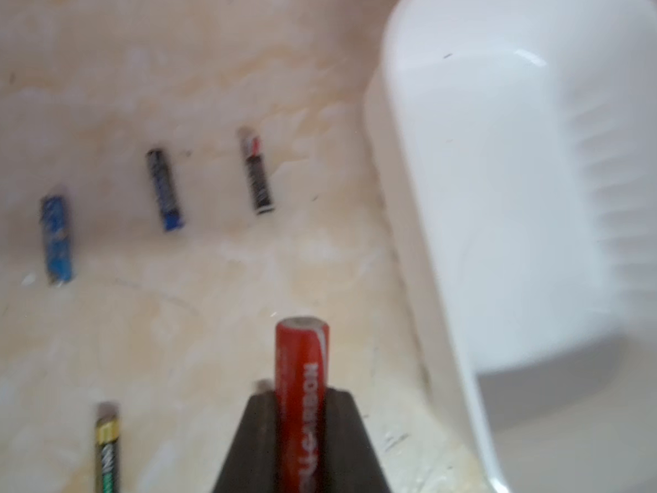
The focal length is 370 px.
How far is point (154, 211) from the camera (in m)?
0.207
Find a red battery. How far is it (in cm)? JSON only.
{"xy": [300, 379], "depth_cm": 9.0}
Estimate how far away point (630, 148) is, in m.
0.228
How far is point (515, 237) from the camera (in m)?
0.238
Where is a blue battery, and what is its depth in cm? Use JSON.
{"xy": [53, 204], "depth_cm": 19.1}
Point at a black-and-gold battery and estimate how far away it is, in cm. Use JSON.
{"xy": [109, 423], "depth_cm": 18.5}
